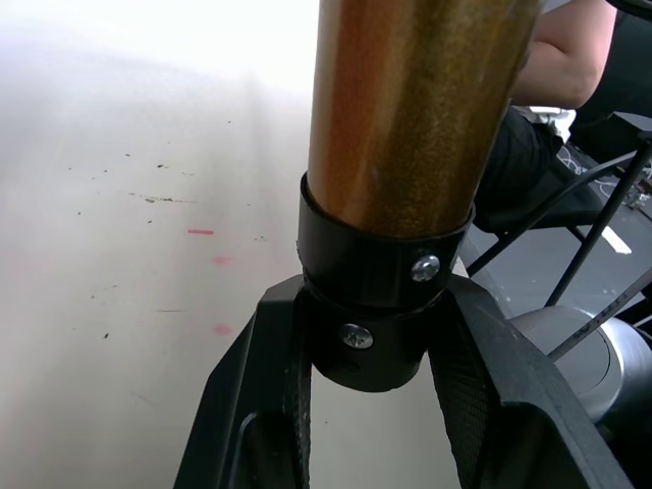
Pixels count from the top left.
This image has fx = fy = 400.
the surface at x=170, y=148 distance from viewpoint (inches): 8.6
the surface at x=145, y=283 depth (inches): 6.1
closer: the surface at x=431, y=150 or the surface at x=616, y=423: surface at x=431, y=150
the surface at x=245, y=79 depth (from camera) (inches): 11.9
distance the surface at x=616, y=423 to the surface at x=170, y=148 (inches): 12.9
camera range to the surface at x=496, y=322 (inches): 2.7
